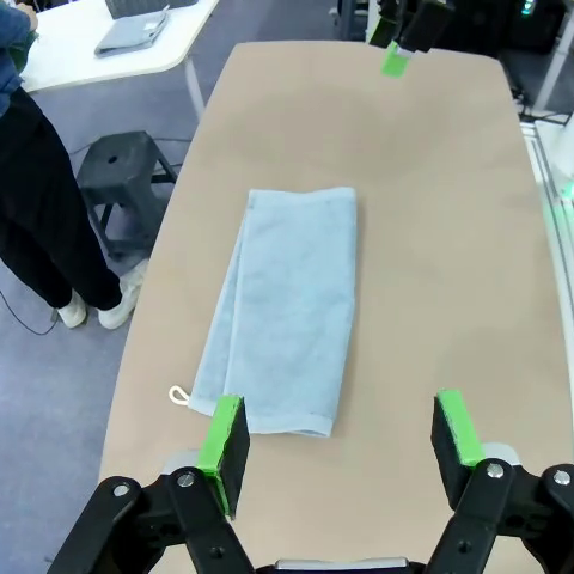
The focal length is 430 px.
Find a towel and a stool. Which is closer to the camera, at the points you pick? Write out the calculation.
Towel: at (282, 323), depth: about 55.3 cm
Stool: at (117, 173), depth: about 130.4 cm
Depths: 55.3 < 130.4
Answer: towel
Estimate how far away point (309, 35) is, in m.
2.293
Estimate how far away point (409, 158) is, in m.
0.688
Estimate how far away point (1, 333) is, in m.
1.468
